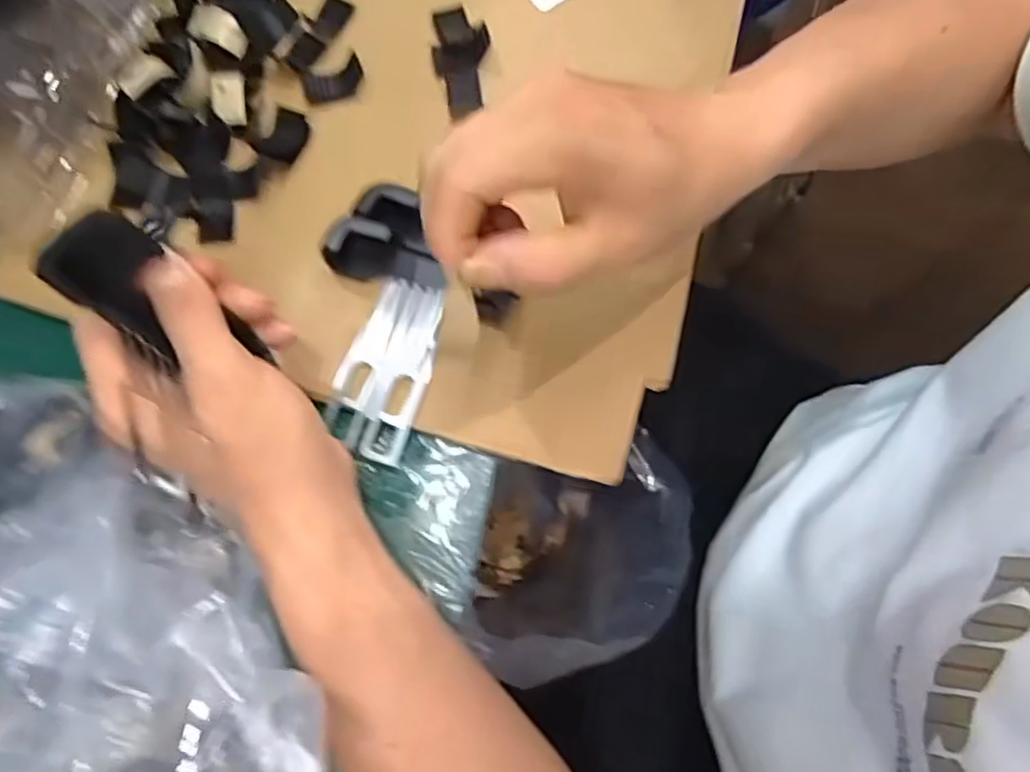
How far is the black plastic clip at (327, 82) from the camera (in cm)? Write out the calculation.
Opposite edges: (304, 96), (363, 69)
True size ≈ 3.9 cm
Size in the image = √((363 − 304)² + (96 − 69)²) = 65 px
Focal length ≈ 670 px
Depth = focal length × true size / size in the image = 670 × 3.9 / 65 = 40.2 cm
